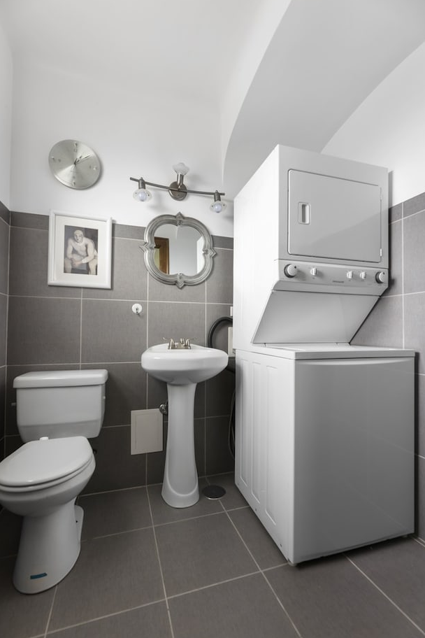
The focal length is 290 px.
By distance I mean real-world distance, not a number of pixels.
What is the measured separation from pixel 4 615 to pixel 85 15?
2.62m

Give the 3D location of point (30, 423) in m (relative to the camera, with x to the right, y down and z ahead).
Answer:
(-0.94, 0.54, 1.48)

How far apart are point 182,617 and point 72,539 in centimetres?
57

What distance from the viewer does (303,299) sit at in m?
1.50

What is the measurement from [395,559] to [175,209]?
222 cm

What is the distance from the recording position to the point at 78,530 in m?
1.41

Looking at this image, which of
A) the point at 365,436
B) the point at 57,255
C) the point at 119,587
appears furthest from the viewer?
the point at 57,255

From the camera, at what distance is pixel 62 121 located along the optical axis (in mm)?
1788

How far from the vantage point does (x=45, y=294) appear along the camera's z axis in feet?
5.64

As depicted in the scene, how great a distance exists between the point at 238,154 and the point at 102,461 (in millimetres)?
2191

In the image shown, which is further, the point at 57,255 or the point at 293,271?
the point at 57,255

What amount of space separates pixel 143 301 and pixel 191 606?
4.89 ft

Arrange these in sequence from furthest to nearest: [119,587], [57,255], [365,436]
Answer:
[57,255]
[365,436]
[119,587]

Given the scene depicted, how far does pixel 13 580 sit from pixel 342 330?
1925mm

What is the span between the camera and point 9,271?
5.48ft

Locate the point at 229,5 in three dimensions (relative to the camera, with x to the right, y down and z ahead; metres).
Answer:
(0.08, -1.52, 1.46)

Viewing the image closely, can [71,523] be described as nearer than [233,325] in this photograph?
Yes

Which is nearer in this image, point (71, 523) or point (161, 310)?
point (71, 523)

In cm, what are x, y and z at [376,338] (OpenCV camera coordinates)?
(93, 11, 165)

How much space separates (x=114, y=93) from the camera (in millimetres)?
1892

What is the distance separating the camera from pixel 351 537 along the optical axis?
127 centimetres

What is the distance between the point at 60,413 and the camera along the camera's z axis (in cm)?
151

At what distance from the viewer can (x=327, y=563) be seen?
1233 mm
